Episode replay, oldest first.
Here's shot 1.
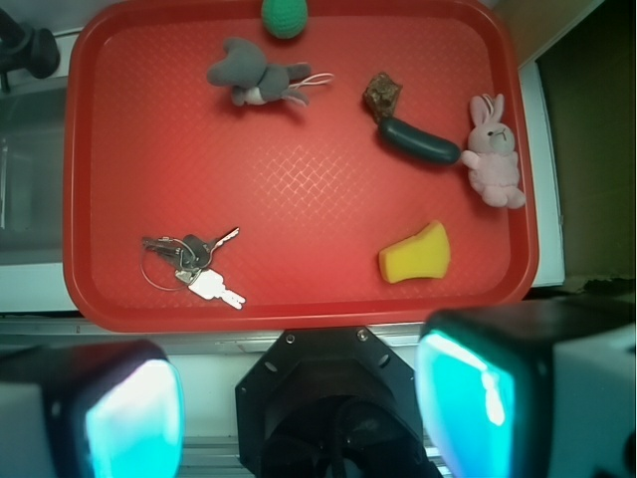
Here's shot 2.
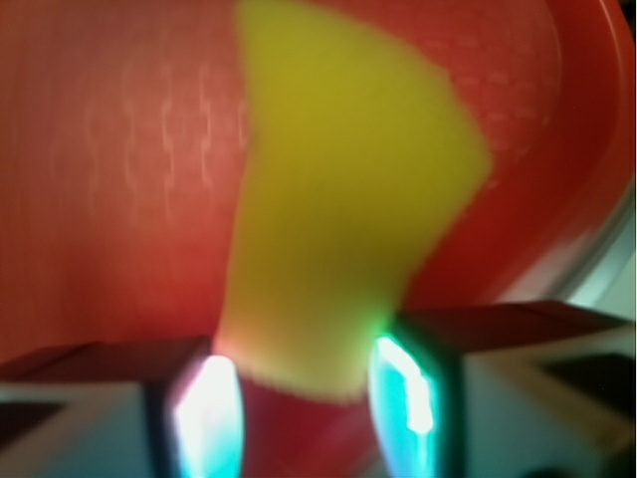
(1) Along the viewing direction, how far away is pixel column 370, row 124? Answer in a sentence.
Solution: From the look of it, pixel column 370, row 124 is 7 centimeters from the camera.
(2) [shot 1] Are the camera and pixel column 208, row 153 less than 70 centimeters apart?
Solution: Yes.
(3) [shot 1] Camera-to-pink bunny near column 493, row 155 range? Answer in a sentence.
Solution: The depth of the pink bunny near column 493, row 155 is 27 centimeters.
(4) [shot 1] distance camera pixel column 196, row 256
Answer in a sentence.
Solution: Pixel column 196, row 256 lies at roughly 28 centimeters from the camera.
